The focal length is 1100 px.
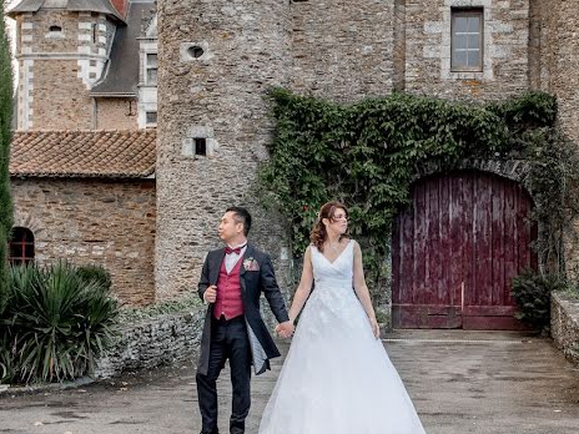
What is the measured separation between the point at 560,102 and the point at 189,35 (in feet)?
20.4

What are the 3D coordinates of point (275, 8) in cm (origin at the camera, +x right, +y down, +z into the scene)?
(-24, -350, 1835)

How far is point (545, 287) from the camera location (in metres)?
17.7

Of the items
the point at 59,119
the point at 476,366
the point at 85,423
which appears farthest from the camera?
the point at 59,119

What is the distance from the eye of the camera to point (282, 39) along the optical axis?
1847cm

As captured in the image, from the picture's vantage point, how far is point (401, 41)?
1852 cm

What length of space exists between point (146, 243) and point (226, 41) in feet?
13.2

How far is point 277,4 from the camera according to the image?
18395 millimetres

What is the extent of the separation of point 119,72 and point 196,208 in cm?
2207

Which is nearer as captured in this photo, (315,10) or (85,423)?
(85,423)

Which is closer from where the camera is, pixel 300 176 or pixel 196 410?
pixel 196 410

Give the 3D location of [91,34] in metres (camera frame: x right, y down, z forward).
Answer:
(-6.83, -6.34, 38.57)

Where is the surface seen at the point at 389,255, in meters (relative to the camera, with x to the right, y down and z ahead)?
(1.70, 0.64, 18.56)

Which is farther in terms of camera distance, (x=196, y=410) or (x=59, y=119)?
(x=59, y=119)

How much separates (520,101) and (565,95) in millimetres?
737

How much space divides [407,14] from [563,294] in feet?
18.1

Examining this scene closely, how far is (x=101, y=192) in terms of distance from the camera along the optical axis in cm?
1995

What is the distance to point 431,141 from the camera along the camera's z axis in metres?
17.9

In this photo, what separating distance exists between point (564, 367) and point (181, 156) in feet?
24.9

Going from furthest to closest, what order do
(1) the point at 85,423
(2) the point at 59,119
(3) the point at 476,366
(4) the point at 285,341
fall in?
1. (2) the point at 59,119
2. (4) the point at 285,341
3. (3) the point at 476,366
4. (1) the point at 85,423

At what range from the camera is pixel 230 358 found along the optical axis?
7.87 metres

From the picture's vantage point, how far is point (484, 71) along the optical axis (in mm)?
18219

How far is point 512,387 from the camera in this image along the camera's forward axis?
11.6m
